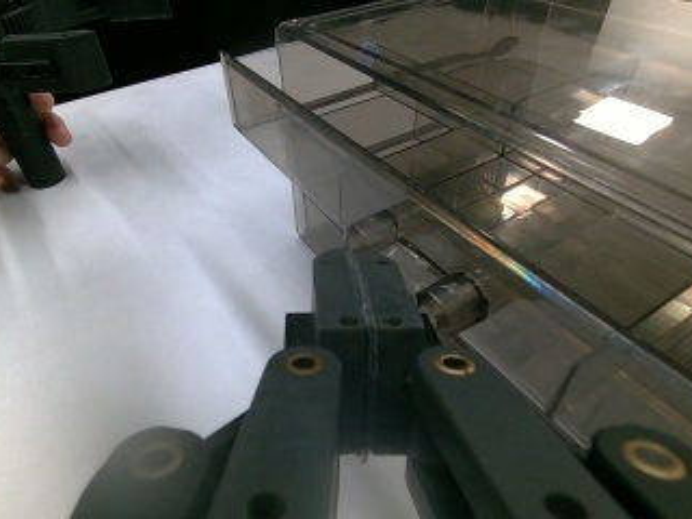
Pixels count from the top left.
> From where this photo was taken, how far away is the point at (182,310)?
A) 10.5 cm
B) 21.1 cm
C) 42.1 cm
B)
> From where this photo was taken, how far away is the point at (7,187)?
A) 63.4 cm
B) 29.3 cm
B)
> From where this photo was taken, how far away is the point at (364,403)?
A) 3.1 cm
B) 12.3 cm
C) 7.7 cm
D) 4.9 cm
C)
